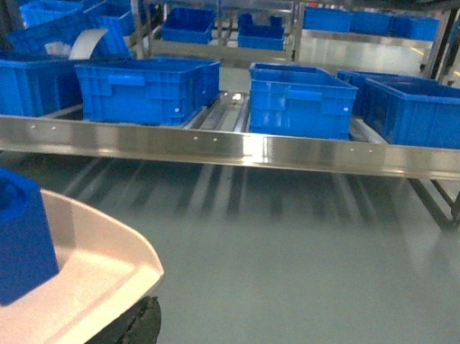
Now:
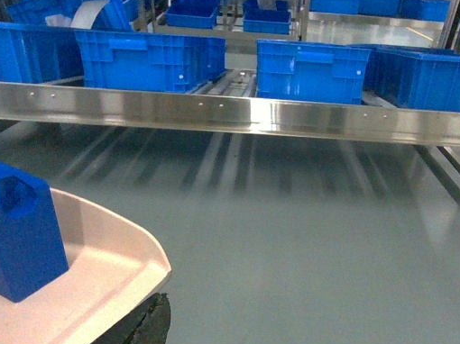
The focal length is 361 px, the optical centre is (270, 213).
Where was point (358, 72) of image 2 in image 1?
[345, 109]
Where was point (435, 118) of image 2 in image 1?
[418, 153]
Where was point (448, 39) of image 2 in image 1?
[434, 66]
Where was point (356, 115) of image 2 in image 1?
[344, 150]
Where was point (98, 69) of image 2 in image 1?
[97, 102]
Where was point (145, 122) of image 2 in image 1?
[140, 154]
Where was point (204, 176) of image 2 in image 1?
[198, 201]
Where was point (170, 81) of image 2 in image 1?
[167, 114]
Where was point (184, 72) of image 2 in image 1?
[180, 106]
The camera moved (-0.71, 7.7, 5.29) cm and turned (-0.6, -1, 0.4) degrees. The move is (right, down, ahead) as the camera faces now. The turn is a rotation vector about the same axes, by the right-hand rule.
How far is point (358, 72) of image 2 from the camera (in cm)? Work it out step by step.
Match in image 1: (345, 109)
Lens distortion: small
With the camera's turn undone = (345, 109) rotated by (0.6, 1, -0.4) degrees = (351, 104)
Disparity in y = 104 - 72 = 32 px
Pixels from centre = 104 - 213 = -109 px
Depth = (focal length * move down - pixels from centre * move ahead) / disparity = (361 * 7.7 - (-109) * 5.29) / 32 = (2779.7 - (-576.61)) / 32 = 3356.31 / 32 = 104.9 cm
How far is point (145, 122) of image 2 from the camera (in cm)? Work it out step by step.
Match in image 1: (140, 154)
Lens distortion: small
With the camera's turn undone = (140, 154) rotated by (0.6, 1, -0.4) degrees = (146, 151)
Disparity in y = 151 - 122 = 29 px
Pixels from centre = 151 - 213 = -62 px
Depth = (focal length * move down - pixels from centre * move ahead) / disparity = (361 * 7.7 - (-62) * 5.29) / 29 = (2779.7 - (-327.98)) / 29 = 3107.68 / 29 = 107.2 cm
